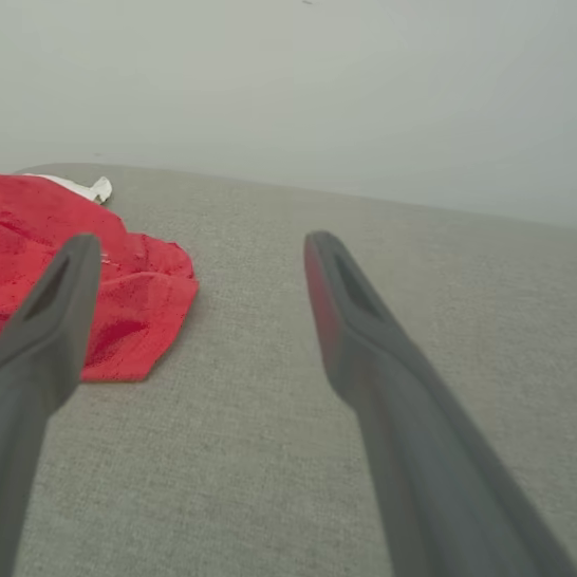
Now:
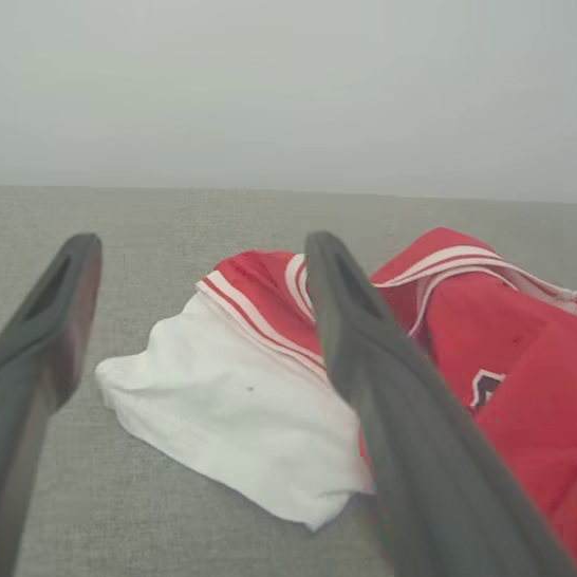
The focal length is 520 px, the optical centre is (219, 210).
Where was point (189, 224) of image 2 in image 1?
[483, 240]
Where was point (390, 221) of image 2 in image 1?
out of view
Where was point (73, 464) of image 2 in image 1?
hidden
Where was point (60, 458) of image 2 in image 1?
hidden
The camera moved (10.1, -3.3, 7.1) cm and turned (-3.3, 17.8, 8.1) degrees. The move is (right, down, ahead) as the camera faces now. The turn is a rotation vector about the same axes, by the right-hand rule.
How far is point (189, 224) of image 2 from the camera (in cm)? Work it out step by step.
Match in image 1: (483, 240)
Lens distortion: small
Without the rotation = (483, 240) rotated by (3.3, -17.8, -8.1) degrees = (302, 185)
Parallax in x = 302 - 189 = 113 px
Pixels from centre = 302 - 219 = 83 px
Depth = (focal length · move right - pixels from centre · move ahead) / parallax = (520 · 10.1 - 83 · 7.1) / 113 = (5252 - 589.3) / 113 = 4662.7 / 113 = 41.3 cm
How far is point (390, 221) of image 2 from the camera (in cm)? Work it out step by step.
Match in image 1: out of view, so can't triangulate
Depth ≈ 43.8 cm
